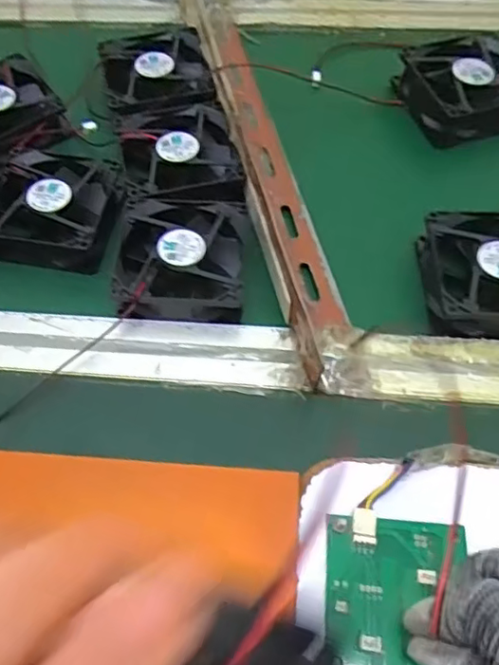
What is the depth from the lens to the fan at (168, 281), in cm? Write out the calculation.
Edge pixels: (116, 260), (243, 260)
Real size across the view ≈ 8.1 cm
Apparent size = 243 − 116 = 127 px
Focal length ≈ 590 px
Depth = focal length × real size ÷ apparent size = 590 × 8.1 ÷ 127 = 37.6 cm
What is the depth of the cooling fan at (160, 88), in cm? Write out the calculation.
Edge pixels: (104, 79), (206, 61)
Real size across the view ≈ 7.9 cm
Apparent size = √((206 − 104)² + (79 − 61)²) = 104 px
Depth = focal length × real size ÷ apparent size = 590 × 7.9 ÷ 104 = 44.8 cm
